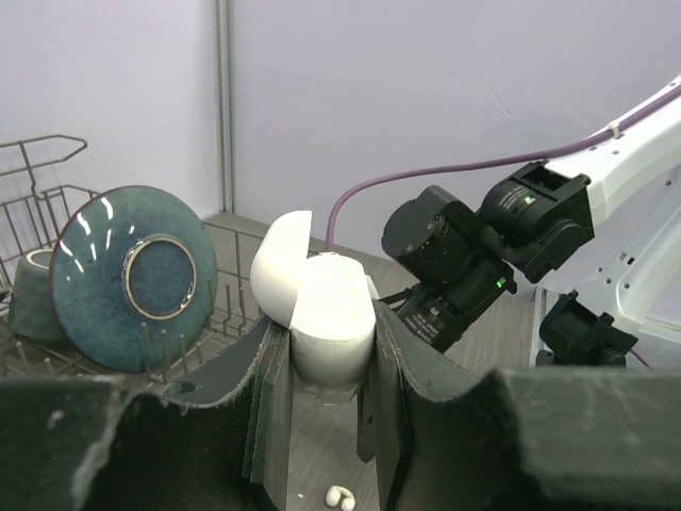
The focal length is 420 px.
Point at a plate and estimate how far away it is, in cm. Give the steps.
Position in the image: (133, 265)
Edge pixels: (133, 186), (133, 372)
Apparent size = 372 - 186 = 186 px
True size ≈ 20.2 cm
Depth = focal length * true size / apparent size = 420 * 20.2 / 186 = 45.6 cm
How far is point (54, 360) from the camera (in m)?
0.504
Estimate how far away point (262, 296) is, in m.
0.111
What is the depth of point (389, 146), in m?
0.808
